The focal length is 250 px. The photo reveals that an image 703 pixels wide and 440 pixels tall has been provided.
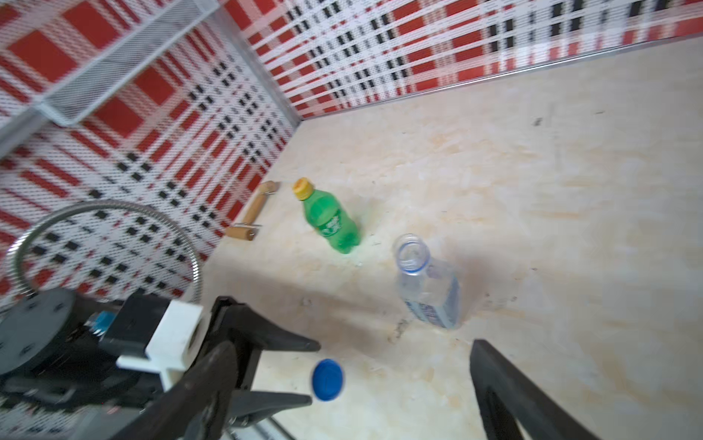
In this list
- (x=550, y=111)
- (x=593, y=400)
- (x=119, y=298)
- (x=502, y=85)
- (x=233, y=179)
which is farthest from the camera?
(x=233, y=179)

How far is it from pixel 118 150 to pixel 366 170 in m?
0.59

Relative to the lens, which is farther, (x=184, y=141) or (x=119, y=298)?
(x=184, y=141)

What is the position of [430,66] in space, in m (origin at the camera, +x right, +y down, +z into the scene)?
(0.205, -0.373, 0.647)

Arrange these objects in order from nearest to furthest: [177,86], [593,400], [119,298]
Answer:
[593,400] → [119,298] → [177,86]

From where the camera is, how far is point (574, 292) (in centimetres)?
28.3

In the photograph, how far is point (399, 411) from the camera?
0.991 feet

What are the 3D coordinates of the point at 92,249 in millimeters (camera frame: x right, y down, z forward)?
(-600, 63, 587)

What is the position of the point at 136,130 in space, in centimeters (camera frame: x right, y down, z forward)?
(-53.5, -20.8, 62.3)

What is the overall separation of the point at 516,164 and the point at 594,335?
0.25m

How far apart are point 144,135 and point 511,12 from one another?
0.88m

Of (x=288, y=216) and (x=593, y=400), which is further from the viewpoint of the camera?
(x=288, y=216)

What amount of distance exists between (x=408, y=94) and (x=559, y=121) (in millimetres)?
371

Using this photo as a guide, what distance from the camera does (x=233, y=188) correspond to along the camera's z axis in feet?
2.74

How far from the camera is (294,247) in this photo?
1.836 feet

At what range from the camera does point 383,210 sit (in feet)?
1.62

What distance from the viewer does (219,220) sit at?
0.81 m

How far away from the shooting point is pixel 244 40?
79.4 cm

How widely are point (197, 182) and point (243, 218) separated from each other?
19.4cm

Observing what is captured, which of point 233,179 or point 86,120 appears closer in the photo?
point 86,120

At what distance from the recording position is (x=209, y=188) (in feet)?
2.54

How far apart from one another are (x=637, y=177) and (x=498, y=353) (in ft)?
1.31

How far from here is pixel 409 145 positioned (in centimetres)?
56.0
